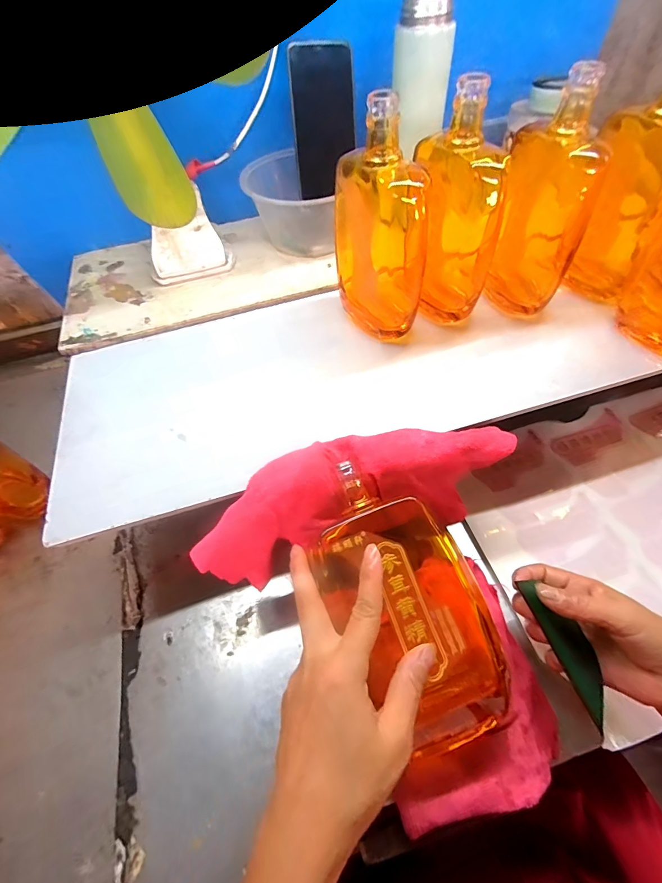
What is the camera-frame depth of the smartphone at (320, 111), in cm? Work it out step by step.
Opposite edges: (318, 41), (331, 196)
Real span parallel to the image plane ≈ 19.3 cm
Apparent span = √((331 - 318)² + (196 - 41)²) = 156 px
Focal length ≈ 380 px
Depth = focal length · real span / apparent span = 380 · 19.3 / 156 = 47.0 cm
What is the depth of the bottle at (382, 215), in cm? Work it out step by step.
Opposite edges: (383, 89), (383, 342)
Real span parallel to the image plane ≈ 24.1 cm
Apparent span = 342 - 89 = 253 px
Depth = focal length · real span / apparent span = 380 · 24.1 / 253 = 36.2 cm
